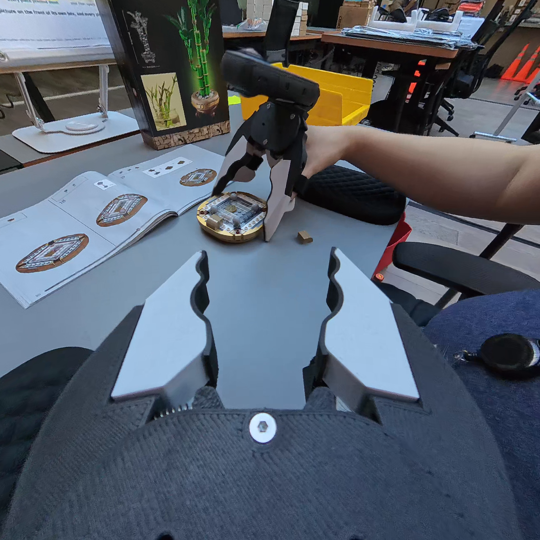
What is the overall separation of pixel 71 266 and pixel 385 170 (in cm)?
42.1

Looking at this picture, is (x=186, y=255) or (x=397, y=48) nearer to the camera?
(x=186, y=255)

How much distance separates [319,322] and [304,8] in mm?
3970

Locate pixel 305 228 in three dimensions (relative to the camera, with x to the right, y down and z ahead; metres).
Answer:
(0.052, -0.060, 0.332)

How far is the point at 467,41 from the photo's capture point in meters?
1.176

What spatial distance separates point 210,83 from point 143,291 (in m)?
0.464

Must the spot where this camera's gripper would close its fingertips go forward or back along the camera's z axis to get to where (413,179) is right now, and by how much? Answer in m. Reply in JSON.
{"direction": "forward", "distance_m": 0.164}

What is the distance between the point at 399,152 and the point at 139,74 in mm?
439

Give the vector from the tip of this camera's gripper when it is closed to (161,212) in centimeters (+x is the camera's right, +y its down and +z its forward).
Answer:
(-14.8, -6.4, 15.7)

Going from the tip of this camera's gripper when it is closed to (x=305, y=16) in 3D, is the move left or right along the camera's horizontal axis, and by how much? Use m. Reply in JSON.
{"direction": "right", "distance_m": 0.427}

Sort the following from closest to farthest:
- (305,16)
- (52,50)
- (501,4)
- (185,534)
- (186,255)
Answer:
(185,534) → (186,255) → (52,50) → (501,4) → (305,16)

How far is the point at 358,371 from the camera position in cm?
6.5

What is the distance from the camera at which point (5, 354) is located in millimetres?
194

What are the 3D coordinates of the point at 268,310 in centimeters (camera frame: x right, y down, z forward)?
(-0.1, 4.2, 24.0)

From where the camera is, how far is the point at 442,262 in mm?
387

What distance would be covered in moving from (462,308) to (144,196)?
42.8cm

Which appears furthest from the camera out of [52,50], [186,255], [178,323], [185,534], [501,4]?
[501,4]

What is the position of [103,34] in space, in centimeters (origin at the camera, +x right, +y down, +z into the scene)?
(-30.3, -42.9, 41.3)

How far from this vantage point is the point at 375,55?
1.333m

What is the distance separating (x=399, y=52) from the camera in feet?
4.160

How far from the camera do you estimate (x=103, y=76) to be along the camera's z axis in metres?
0.479

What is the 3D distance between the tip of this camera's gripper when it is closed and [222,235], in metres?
0.151

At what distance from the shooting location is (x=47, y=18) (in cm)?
36.0

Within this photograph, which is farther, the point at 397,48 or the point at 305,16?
the point at 305,16

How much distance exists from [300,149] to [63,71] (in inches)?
208.08

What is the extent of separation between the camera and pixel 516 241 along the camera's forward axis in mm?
1501

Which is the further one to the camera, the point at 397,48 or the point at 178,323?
the point at 397,48
